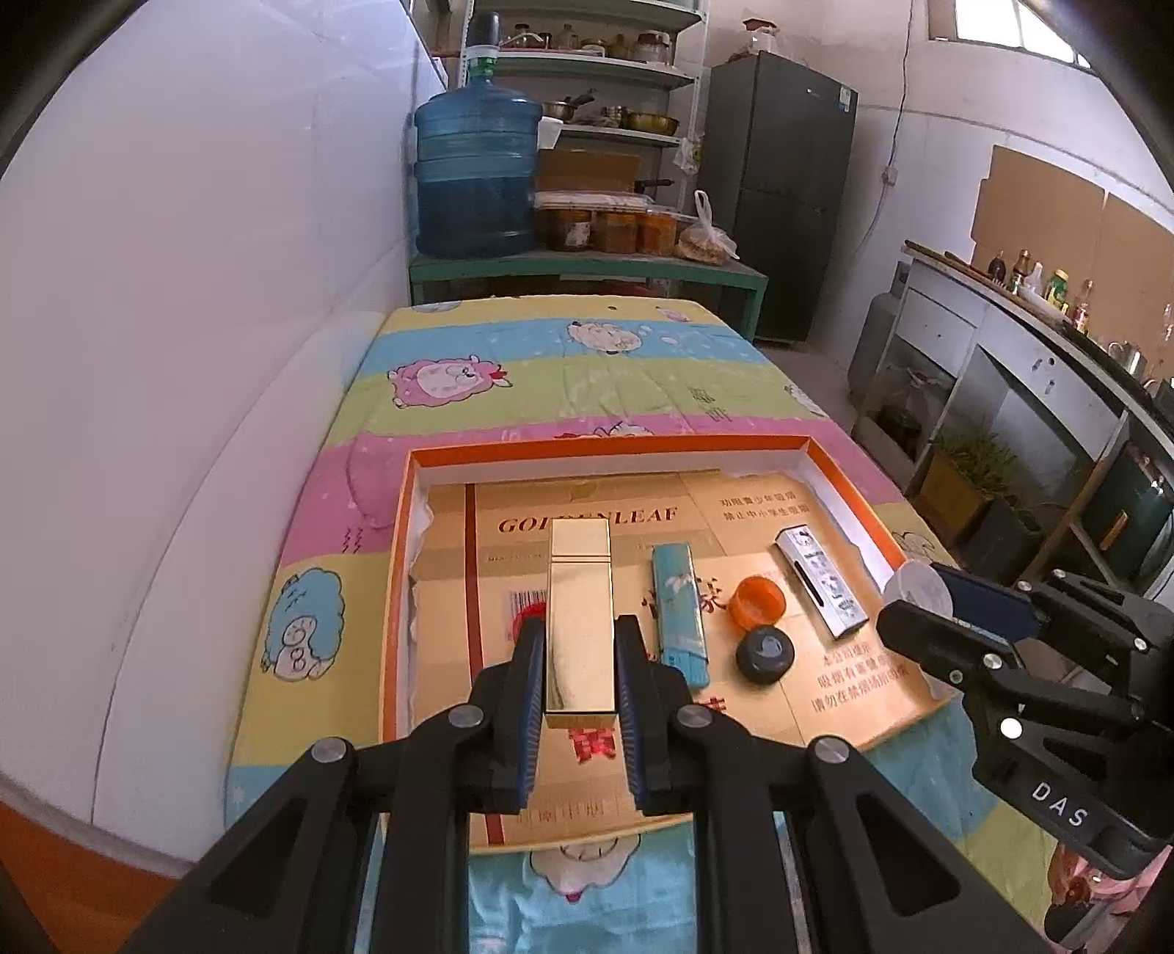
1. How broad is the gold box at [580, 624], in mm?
Around 18 millimetres, I'd say.
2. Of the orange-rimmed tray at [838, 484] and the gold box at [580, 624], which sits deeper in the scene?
I'd go with the orange-rimmed tray.
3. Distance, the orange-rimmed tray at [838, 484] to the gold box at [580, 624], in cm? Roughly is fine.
Looks like 27 centimetres.
